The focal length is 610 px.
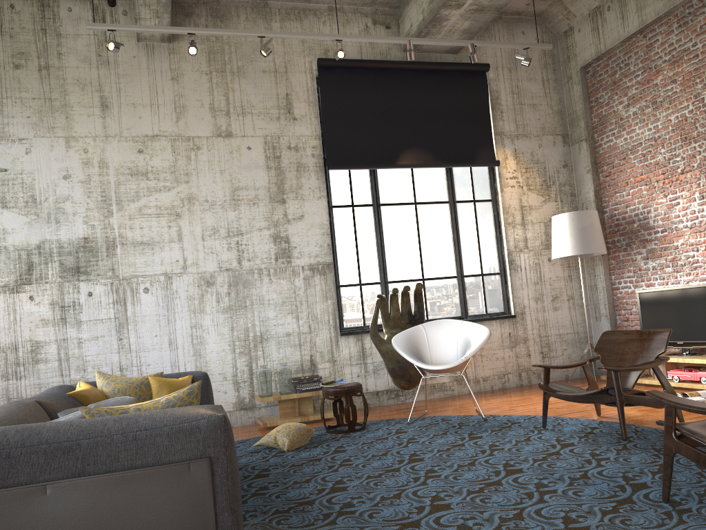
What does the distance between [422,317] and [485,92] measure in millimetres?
3418

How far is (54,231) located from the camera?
22.5ft

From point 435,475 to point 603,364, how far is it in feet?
7.40

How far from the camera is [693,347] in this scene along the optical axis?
688cm

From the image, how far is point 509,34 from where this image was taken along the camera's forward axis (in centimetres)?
881

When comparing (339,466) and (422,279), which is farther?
(422,279)

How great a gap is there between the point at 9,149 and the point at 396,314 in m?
4.79

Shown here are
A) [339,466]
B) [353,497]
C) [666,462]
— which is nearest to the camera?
[666,462]

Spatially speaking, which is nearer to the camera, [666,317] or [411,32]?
[666,317]

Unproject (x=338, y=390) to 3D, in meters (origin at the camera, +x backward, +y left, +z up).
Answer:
(-6.13, 0.15, -1.06)

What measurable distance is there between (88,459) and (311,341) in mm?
5403

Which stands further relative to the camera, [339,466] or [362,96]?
[362,96]

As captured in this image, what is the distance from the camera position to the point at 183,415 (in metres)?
2.39

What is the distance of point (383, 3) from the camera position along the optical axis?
26.6ft

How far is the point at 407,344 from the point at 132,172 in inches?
148

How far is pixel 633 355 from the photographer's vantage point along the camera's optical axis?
537 centimetres

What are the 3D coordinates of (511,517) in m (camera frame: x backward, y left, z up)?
(-3.23, -0.84, -1.23)

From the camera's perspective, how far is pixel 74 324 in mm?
6842

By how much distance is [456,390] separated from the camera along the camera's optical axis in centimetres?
810

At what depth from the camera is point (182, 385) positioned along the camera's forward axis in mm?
4641

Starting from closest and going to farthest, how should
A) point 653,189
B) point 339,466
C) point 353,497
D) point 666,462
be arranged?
point 666,462, point 353,497, point 339,466, point 653,189

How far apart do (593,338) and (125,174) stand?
21.8 ft

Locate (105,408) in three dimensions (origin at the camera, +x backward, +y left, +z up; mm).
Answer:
(-2561, 1039, -520)
